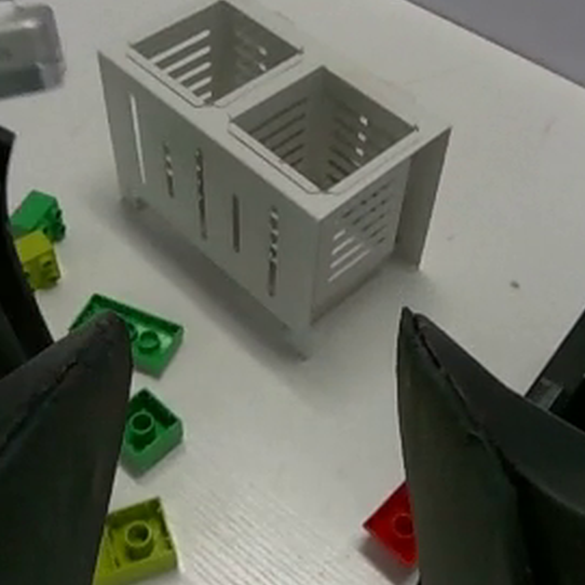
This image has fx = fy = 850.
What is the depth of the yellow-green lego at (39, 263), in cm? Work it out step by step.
Actual span ≈ 3.6 cm
Endpoints: (29, 233), (47, 286)
Span in pixels = √((47 − 29)² + (286 − 233)²) = 56 px
Depth = focal length × actual span ÷ span in pixels = 850 × 3.6 ÷ 56 = 54.6 cm
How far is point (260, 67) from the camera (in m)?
0.551
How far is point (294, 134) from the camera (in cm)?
52.8
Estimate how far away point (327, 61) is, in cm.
50.7
